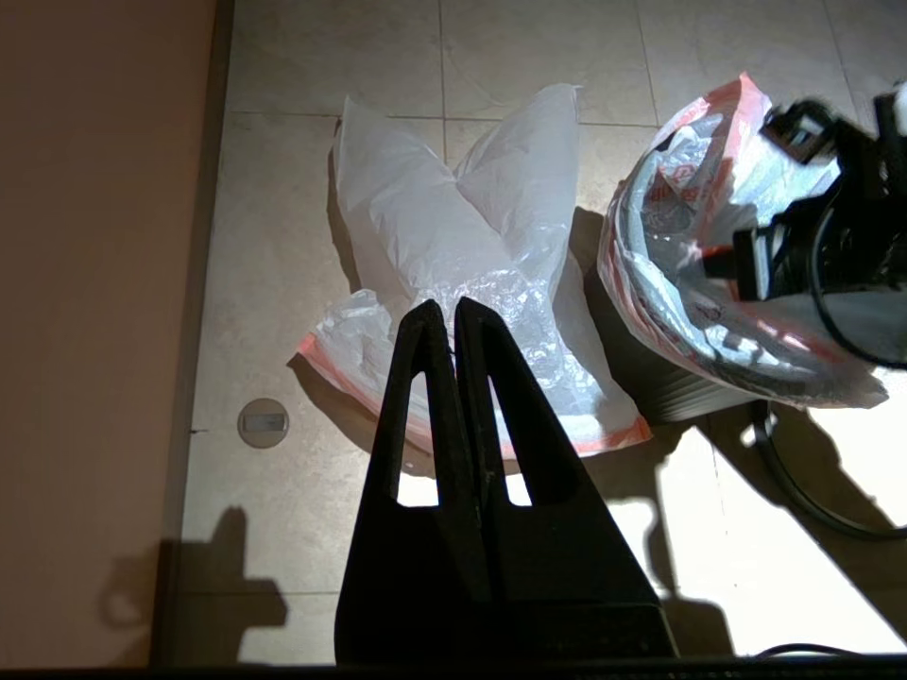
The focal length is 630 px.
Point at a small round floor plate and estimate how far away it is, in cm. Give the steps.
Location: (262, 416)
Opposite edges: (237, 423), (288, 423)
Size in the image = 288 - 237 = 51 px
Real size ≈ 6.2 cm
Distance = focal length × real size / size in the image = 630 × 6.2 / 51 = 76.6 cm
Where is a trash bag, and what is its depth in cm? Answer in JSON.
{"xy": [458, 234], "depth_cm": 66.8}
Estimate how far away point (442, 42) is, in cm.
102.6
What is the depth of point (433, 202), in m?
0.702
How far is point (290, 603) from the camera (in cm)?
69.4
